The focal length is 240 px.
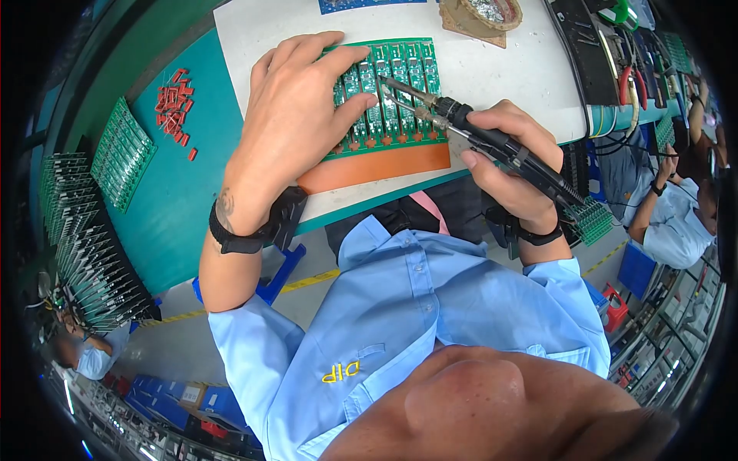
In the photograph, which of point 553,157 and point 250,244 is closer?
point 553,157

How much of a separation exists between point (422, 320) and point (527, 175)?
8.28 inches

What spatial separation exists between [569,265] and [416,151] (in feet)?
1.002

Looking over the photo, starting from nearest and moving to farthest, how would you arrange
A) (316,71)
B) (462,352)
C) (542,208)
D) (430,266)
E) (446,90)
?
(462,352), (316,71), (542,208), (446,90), (430,266)

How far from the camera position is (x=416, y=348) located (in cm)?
20.5

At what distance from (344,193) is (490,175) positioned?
6.18 inches

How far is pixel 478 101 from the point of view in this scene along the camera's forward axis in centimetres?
22.8

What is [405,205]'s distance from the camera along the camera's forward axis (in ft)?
1.730

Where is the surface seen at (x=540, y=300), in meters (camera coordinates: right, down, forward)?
(0.211, 0.093, 0.239)

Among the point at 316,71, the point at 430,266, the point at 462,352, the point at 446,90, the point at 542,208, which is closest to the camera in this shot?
the point at 462,352

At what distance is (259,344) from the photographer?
0.225 metres

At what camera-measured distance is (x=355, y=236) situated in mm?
472

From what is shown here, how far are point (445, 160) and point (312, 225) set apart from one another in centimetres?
17.5

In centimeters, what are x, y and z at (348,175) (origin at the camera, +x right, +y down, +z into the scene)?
(-3.0, -5.8, 25.7)

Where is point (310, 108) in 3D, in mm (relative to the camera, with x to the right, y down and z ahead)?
(-46, -84, 147)

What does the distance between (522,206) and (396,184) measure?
13.8 cm

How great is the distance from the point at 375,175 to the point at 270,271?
0.991m

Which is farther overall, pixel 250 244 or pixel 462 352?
pixel 250 244

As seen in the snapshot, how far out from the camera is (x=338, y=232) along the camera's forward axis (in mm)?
494

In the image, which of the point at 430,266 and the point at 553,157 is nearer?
the point at 553,157

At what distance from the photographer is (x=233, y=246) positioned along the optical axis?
17.8 centimetres

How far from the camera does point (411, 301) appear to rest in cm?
33.6

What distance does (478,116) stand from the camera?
0.152 metres
